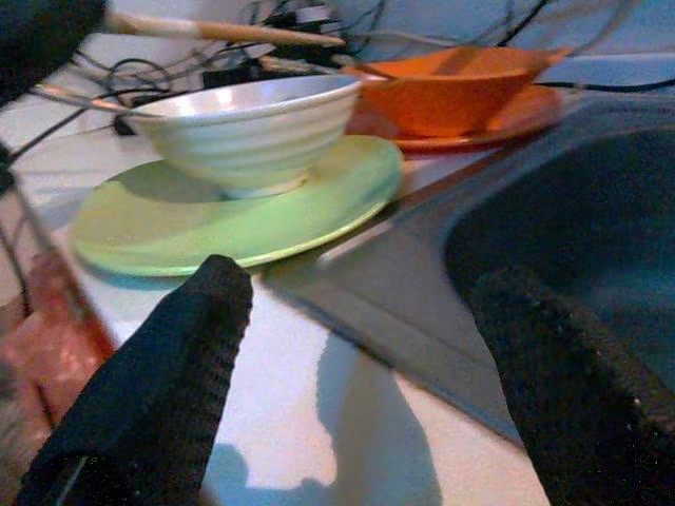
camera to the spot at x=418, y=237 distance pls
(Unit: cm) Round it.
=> It's about 22 centimetres away.
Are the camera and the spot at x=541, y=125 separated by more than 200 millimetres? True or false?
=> true
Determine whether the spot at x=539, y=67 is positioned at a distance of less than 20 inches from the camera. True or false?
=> true
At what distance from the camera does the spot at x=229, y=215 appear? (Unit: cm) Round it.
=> Depth: 26 centimetres.
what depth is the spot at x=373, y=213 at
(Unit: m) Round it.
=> Maybe 0.23 metres.
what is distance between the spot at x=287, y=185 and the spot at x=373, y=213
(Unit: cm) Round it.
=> Estimated: 8 centimetres.
